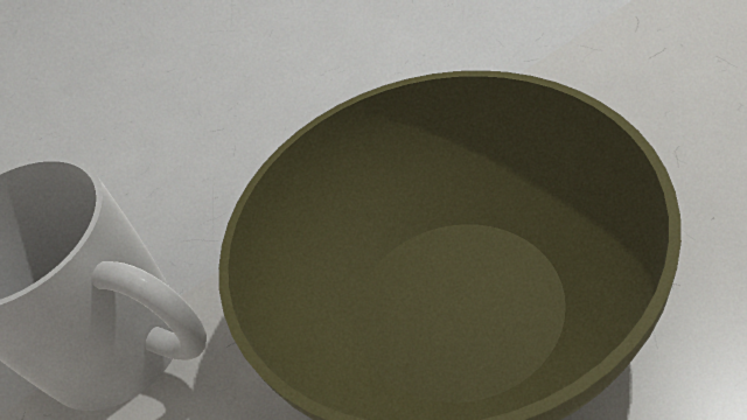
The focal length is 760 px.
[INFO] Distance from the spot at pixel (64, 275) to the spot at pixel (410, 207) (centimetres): 13.7
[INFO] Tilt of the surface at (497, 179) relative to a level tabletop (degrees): 45
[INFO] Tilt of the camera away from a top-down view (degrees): 43
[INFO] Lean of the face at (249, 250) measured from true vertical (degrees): 14
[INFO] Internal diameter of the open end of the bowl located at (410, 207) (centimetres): 14.5
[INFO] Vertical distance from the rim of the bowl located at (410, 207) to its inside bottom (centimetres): 5.2
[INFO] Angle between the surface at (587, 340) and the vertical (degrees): 45
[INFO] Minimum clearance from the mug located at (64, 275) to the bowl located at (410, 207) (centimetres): 1.5
